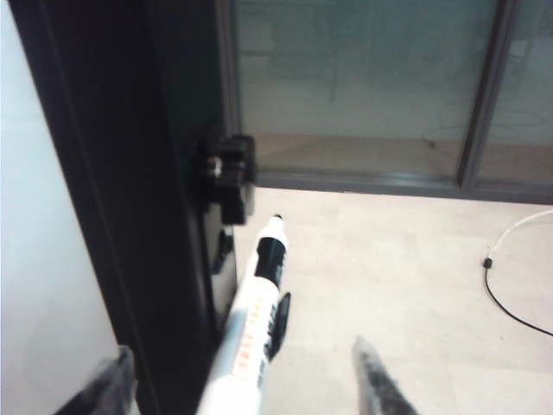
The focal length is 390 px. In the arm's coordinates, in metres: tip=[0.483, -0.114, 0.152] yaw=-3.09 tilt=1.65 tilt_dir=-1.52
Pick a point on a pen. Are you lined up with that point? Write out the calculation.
Pen: at (255, 320)
Spot straight below the gripper: (245, 375)
Offset right in the picture ~ 0.001 m
Offset up in the picture ~ 0.020 m
Picture right, in the arm's axes = (cos(yaw), sin(yaw)) = (cos(-3.09), sin(-3.09)) = (-0.999, -0.052)
Picture up, in the arm's axes = (-sin(yaw), cos(yaw)) = (0.052, -0.999)
Move = offset right * picture right + offset up * picture up = 0.001 * (-0.999, -0.052) + 0.020 * (0.052, -0.999) = (0.000, -0.020) m
New position = tip + move = (0.483, -0.114) + (0.000, -0.020) = (0.483, -0.134) m
Length of the move = sqrt(0.000**2 + (-0.020)**2) = 0.02000 m
Lined up (within 0.02 m)? 0.02000 >= 0.02, so no
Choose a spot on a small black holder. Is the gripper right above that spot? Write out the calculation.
Small black holder: at (278, 324)
Spot straight below the gripper: (245, 375)
Offset right in the picture ~ 0.007 m
Offset up in the picture ~ 0.023 m
Picture right, in the arm's axes = (cos(yaw), sin(yaw)) = (cos(-3.09), sin(-3.09)) = (-0.999, -0.052)
Picture up, in the arm's axes = (-sin(yaw), cos(yaw)) = (0.052, -0.999)
Move = offset right * picture right + offset up * picture up = 0.007 * (-0.999, -0.052) + 0.023 * (0.052, -0.999) = (-0.006, -0.023) m
New position = tip + move = (0.483, -0.114) + (-0.006, -0.023) = (0.477, -0.137) m
Length of the move = sqrt((-0.006)**2 + (-0.023)**2) = 0.024 m
Lined up (within 0.02 m)? 0.024 >= 0.02, so no
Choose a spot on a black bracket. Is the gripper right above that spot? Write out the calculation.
Black bracket: at (229, 177)
Spot straight below the gripper: (245, 375)
Offset right in the picture ~ -0.004 m
Offset up in the picture ~ 0.015 m
Picture right, in the arm's axes = (cos(yaw), sin(yaw)) = (cos(-3.09), sin(-3.09)) = (-0.999, -0.052)
Picture up, in the arm's axes = (-sin(yaw), cos(yaw)) = (0.052, -0.999)
Move = offset right * picture right + offset up * picture up = -0.004 * (-0.999, -0.052) + 0.015 * (0.052, -0.999) = (0.005, -0.015) m
New position = tip + move = (0.483, -0.114) + (0.005, -0.015) = (0.488, -0.129) m
Length of the move = sqrt(0.005**2 + (-0.015)**2) = 0.016 m
Lined up (within 0.02 m)? 0.016 < 0.02, so yes
